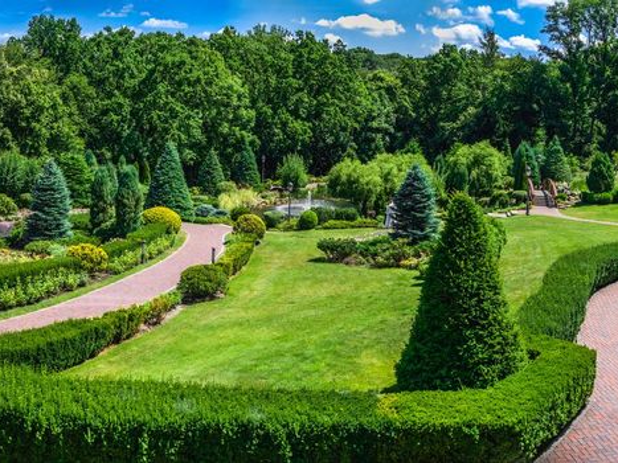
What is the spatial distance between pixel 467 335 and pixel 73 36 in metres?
67.7

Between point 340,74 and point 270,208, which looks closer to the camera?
point 270,208

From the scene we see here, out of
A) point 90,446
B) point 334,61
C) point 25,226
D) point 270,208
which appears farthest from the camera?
point 334,61

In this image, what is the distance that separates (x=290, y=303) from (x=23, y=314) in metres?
7.21

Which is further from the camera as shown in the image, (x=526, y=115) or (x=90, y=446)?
(x=526, y=115)

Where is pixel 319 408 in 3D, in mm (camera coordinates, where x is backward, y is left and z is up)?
(-11751, -125, -2194)

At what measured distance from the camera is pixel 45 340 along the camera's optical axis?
18.4m

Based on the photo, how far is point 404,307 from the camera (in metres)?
23.3

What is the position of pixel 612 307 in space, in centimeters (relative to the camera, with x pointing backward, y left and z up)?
(-2294, -712, -180)

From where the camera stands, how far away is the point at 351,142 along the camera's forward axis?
76.0m

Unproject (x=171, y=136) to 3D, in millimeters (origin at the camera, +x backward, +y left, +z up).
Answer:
(-63240, 9321, 6412)

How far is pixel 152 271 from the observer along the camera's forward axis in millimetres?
31179

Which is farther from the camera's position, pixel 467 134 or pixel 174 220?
pixel 467 134

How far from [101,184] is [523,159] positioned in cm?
2875

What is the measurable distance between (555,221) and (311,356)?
24988 mm

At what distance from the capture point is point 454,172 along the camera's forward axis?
181ft

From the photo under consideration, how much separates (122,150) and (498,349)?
53.7m

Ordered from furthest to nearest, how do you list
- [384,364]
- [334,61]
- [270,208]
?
[334,61]
[270,208]
[384,364]

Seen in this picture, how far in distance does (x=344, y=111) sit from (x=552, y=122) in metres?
15.7

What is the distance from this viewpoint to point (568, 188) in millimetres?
57912

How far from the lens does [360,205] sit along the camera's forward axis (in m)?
49.2

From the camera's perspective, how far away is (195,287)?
86.9 feet

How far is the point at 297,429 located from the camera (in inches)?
445
